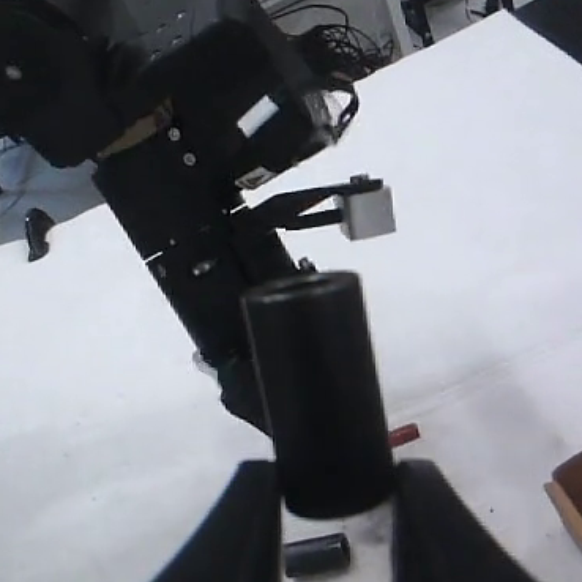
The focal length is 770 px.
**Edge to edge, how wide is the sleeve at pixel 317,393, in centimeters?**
I'd estimate 1.7 centimeters.

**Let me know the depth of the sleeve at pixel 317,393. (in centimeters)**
About 11.0 centimeters.

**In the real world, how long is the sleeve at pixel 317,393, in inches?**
Looks like 1.4 inches.

